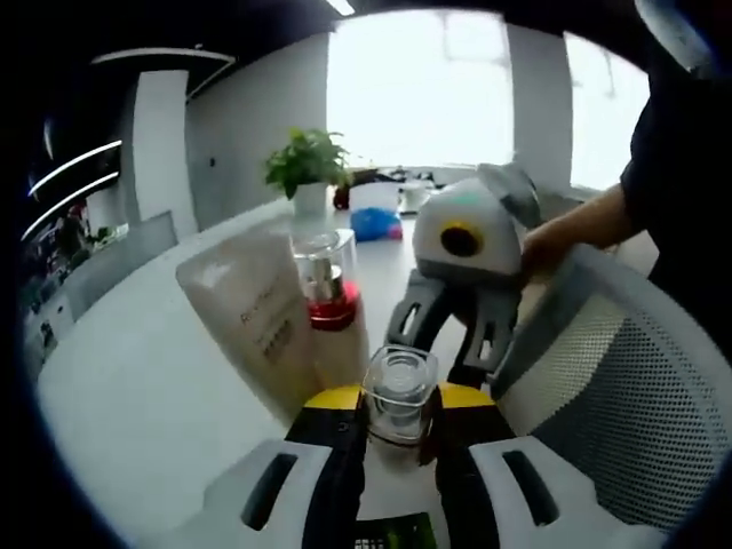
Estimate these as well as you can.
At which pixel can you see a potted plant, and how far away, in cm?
[307, 166], 75.1 cm
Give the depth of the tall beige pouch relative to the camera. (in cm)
7.7 cm
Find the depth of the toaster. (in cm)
There isn't a toaster in this view.
